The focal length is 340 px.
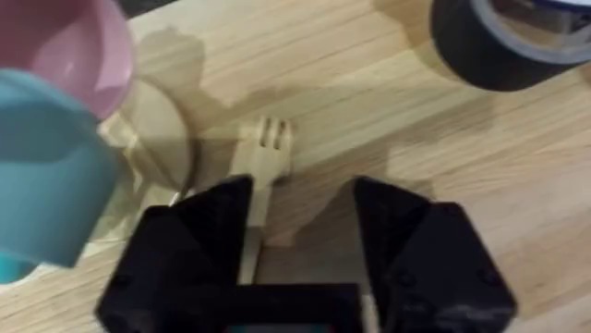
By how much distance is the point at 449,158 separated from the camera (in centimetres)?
20.9

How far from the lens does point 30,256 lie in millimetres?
75

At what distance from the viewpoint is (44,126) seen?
76 millimetres

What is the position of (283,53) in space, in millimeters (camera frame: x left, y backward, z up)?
(10, -213, 68)

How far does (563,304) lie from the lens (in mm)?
203

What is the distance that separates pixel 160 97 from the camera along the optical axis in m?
0.20

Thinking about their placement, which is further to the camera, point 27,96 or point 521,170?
point 521,170

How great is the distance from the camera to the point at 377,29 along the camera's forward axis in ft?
0.71

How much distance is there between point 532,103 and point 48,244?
0.825 ft

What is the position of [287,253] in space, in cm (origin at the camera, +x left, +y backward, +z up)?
(0.7, -20.3, -5.6)

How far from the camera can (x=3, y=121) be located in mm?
71

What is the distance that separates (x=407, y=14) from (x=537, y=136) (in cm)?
11.2

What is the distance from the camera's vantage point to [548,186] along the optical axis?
0.21 metres

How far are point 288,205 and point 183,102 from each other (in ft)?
0.30

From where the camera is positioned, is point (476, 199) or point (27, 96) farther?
point (476, 199)

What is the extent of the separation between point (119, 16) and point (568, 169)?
25.7 cm

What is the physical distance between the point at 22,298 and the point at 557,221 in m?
0.33

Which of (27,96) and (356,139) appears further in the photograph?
(356,139)

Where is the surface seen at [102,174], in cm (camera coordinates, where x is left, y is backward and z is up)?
(5.3, -9.0, -0.4)

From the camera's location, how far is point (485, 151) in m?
0.21

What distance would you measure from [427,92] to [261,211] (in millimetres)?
127
